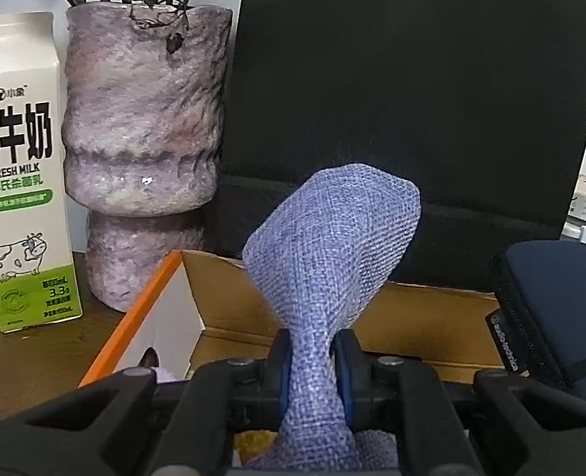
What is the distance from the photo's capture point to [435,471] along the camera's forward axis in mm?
60

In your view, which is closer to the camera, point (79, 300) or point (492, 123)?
point (492, 123)

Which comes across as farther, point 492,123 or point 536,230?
point 536,230

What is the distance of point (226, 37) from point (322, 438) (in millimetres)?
275

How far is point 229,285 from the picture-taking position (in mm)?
338

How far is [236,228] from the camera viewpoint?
33.3 centimetres

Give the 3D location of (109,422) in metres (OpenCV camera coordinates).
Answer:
(-0.032, 0.032, 0.073)

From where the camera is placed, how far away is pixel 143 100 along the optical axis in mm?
287

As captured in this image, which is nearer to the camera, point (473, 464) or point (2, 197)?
point (473, 464)

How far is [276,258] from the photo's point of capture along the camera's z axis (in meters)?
0.16

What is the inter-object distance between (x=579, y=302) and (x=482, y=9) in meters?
0.20

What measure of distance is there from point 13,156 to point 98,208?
72 mm

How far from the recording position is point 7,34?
26.2 cm

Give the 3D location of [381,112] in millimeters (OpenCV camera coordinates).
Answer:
(57, -82, 297)

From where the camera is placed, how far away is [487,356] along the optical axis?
1.128 feet

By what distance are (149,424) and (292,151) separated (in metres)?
0.25

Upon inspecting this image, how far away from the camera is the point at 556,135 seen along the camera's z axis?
28.2 centimetres
